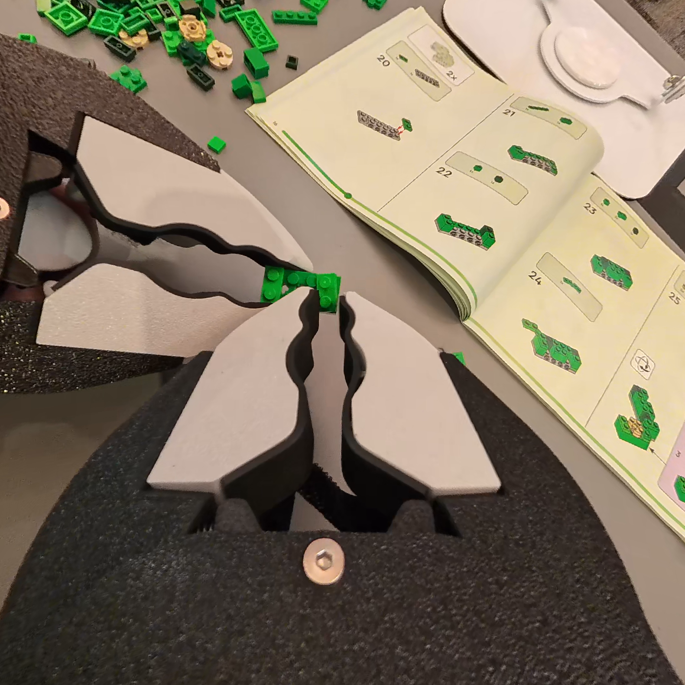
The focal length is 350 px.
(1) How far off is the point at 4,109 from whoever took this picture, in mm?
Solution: 81
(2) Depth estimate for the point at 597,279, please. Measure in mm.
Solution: 249
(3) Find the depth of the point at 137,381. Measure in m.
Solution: 0.168
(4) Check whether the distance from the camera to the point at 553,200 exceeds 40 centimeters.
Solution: nope
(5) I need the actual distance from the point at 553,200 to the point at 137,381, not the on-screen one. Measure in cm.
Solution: 26.9
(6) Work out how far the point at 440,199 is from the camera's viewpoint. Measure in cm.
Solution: 21.3
